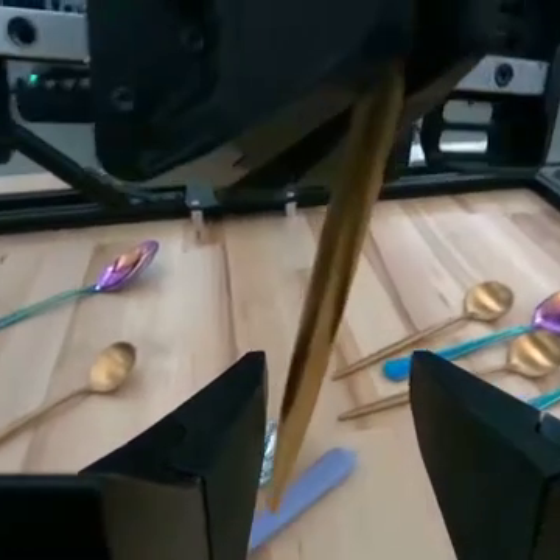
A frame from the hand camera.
Prompt: If this photo were printed on thin paper and viewed through the back against a light, would the teal handle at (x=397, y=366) appear to the right or left of the gold spoon at (x=112, y=364)?
Response: Left

Prompt: Which way in the image should the gold spoon at (x=112, y=364) be dragged so it ends up nearer the teal handle, left or right?
Response: Right

Prompt: With y growing downward, would a filter keeping objects whose y is greater than the y of the purple-and-teal spoon at (x=131, y=263) keep the teal handle?
Response: Yes

Prompt: Which half of the photo could you skip when looking for the purple-and-teal spoon at (x=131, y=263), right or left?
Response: Right

